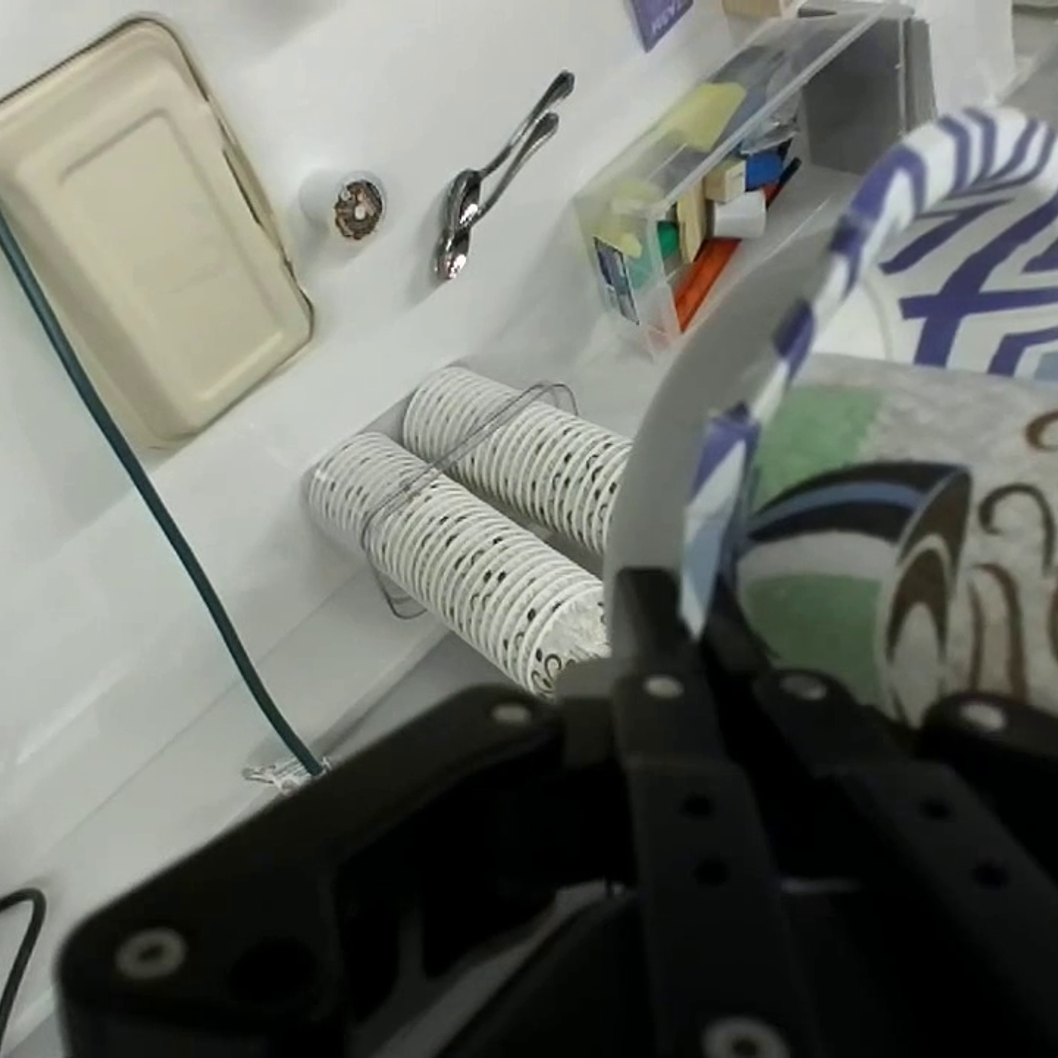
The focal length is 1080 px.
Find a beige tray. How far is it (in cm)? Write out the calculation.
Location: (153, 235)
Opposite edges: (56, 65), (241, 399)
Span in pixels = √((241 - 56)² + (399 - 65)²) = 382 px
True span ≈ 21.6 cm
Depth = focal length · true span / span in pixels = 1080 · 21.6 / 382 = 61.1 cm
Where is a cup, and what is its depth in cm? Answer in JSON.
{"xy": [976, 256], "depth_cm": 21.2}
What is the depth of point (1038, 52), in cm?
123.6
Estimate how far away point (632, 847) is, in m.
0.092
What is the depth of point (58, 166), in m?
0.564
